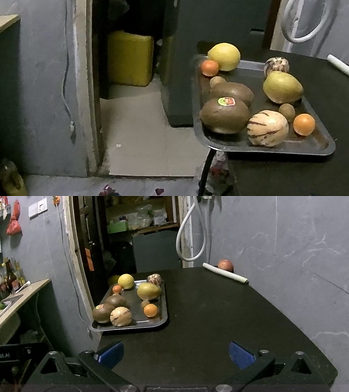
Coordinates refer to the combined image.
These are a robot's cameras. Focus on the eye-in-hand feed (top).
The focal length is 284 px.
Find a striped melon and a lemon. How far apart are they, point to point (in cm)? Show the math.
Striped melon: at (267, 128), depth ~ 34.7 cm
Lemon: at (224, 56), depth ~ 52.8 cm
Gap in the image plane ~ 14.5 cm
Depth gap = 52.8 - 34.7 = 18.1 cm
Straight-line distance = sqrt(gap in the image plane**2 + depth gap**2) = sqrt(14.5**2 + 18.1**2) = 23.2 cm
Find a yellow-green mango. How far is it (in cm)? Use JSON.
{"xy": [282, 86], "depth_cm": 45.7}
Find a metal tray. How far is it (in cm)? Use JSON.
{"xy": [322, 147], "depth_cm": 39.7}
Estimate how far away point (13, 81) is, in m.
0.865
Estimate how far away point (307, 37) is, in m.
0.897
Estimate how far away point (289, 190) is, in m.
0.322
